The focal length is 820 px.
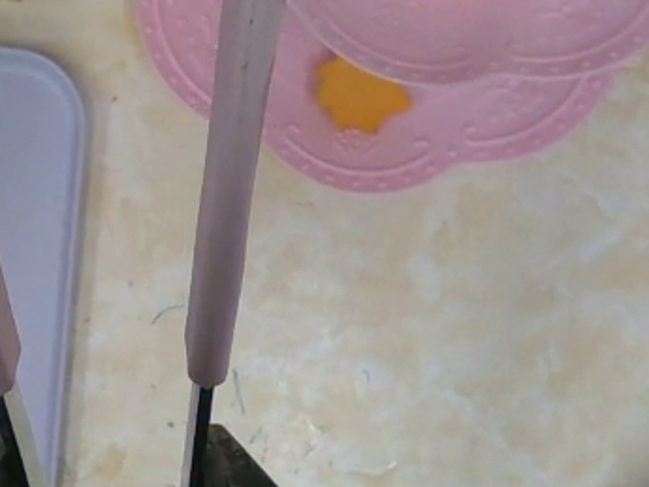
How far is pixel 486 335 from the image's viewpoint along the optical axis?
0.440m

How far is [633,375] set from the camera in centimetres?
45.8

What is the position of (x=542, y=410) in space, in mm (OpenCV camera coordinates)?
(110, 88, 450)

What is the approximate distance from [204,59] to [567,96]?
0.558ft

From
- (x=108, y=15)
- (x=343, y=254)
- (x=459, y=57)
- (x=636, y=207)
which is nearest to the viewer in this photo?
(x=459, y=57)

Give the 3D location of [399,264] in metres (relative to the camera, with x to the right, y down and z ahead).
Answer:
(0.035, 0.011, 0.428)

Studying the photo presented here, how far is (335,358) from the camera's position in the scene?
425 millimetres

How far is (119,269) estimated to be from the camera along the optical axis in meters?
0.398

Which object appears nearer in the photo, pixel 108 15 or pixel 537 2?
pixel 537 2

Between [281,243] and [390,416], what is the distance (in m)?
0.107

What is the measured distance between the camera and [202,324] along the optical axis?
0.463ft

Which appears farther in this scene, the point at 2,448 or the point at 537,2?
the point at 537,2

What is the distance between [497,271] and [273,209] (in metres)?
0.118

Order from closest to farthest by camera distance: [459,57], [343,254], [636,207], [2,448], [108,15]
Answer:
[2,448] < [459,57] < [108,15] < [343,254] < [636,207]

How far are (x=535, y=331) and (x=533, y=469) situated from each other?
0.242 ft

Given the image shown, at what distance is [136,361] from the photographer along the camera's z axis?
1.325 feet

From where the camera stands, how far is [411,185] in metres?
0.406

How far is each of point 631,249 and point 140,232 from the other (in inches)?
9.72

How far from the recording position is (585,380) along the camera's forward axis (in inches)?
17.85

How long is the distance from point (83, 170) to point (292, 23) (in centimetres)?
12.1

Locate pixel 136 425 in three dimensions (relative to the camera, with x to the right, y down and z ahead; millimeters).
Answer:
(-97, 94, 406)

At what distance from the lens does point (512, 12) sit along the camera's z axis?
1.019 feet
